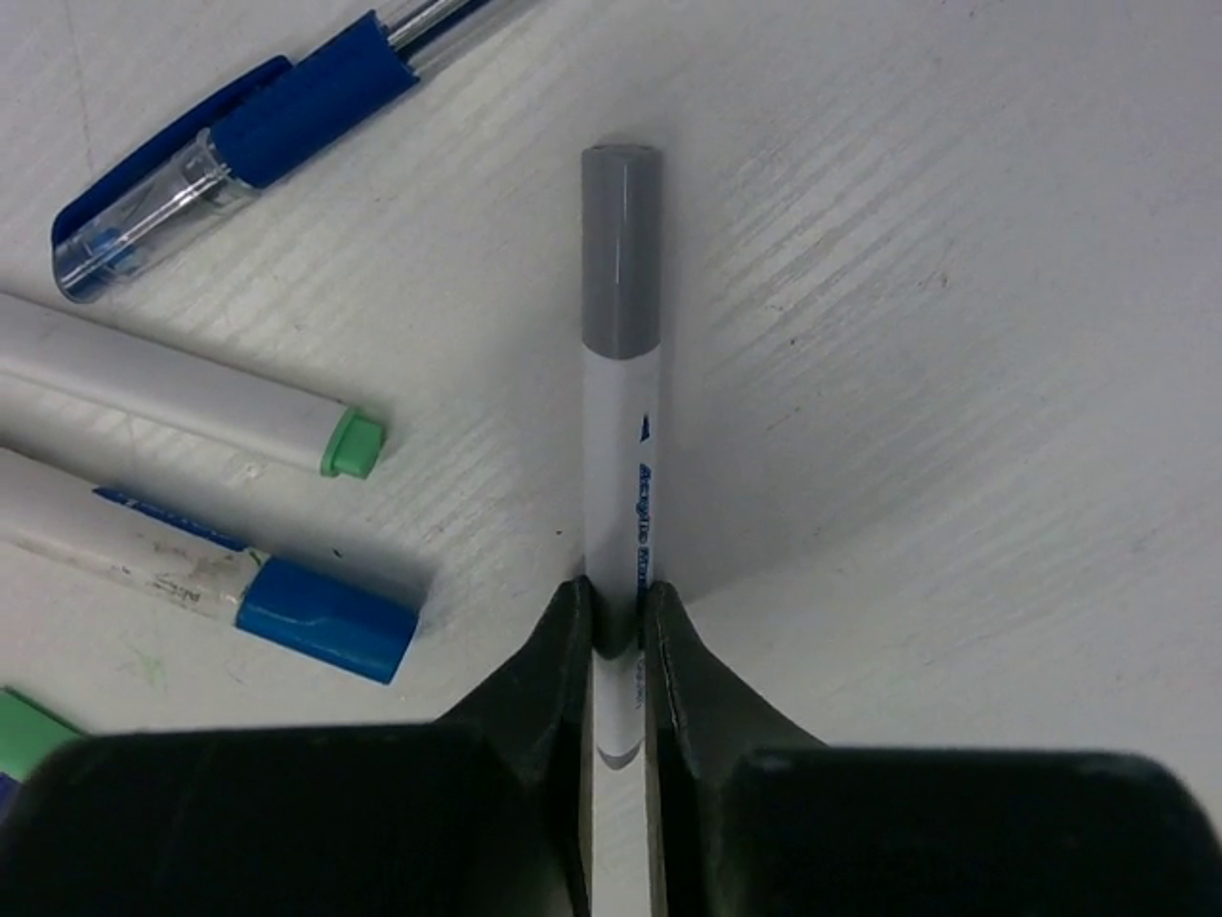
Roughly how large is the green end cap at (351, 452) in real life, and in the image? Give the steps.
Real span ≈ 1.1 cm
Endpoints: (341, 474), (369, 417)
Apparent span = √((369 − 341)² + (474 − 417)²) = 64 px
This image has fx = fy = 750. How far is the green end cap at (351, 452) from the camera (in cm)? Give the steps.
Distance = focal length × real span ÷ apparent span = 750 × 1.1 ÷ 64 = 12.9 cm
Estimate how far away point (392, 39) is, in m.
0.104
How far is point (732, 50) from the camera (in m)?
0.110
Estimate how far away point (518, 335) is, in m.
0.129
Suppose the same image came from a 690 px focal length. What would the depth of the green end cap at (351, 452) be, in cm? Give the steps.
Distance = focal length × real span ÷ apparent span = 690 × 1.1 ÷ 64 = 11.9 cm
